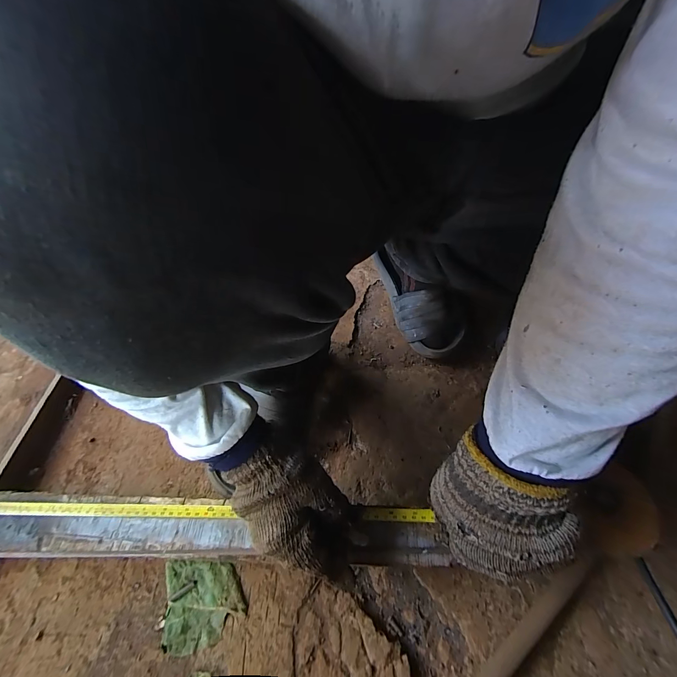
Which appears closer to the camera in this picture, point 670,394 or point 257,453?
point 670,394

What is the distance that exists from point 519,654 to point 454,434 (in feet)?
0.72

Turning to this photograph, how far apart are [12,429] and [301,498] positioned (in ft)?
1.73

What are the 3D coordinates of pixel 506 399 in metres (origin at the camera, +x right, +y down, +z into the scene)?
(0.118, 0.043, 0.229)

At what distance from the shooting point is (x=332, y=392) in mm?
504

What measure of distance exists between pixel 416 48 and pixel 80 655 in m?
0.58

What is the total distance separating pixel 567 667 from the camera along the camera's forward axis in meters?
0.32

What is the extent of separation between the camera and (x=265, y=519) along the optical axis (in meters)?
0.29

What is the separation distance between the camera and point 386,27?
0.13 metres

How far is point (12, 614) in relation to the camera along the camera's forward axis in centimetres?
37.0

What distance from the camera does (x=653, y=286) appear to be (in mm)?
148

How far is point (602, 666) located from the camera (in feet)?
1.03

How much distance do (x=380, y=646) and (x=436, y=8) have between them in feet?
1.59

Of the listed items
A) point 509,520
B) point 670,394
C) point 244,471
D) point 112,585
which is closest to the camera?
point 670,394

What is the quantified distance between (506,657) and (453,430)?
8.95 inches

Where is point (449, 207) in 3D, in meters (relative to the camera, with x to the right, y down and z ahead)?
(0.090, -0.106, 0.264)

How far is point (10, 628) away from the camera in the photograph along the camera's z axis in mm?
362

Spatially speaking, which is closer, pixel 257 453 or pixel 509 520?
pixel 509 520

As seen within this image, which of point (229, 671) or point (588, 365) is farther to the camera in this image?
point (229, 671)

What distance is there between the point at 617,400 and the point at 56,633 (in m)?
0.57

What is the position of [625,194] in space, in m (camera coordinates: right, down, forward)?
(0.137, -0.069, 0.156)

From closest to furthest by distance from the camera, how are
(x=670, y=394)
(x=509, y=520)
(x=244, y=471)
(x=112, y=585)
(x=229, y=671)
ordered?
1. (x=670, y=394)
2. (x=509, y=520)
3. (x=244, y=471)
4. (x=229, y=671)
5. (x=112, y=585)

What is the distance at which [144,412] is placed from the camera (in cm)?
26.7
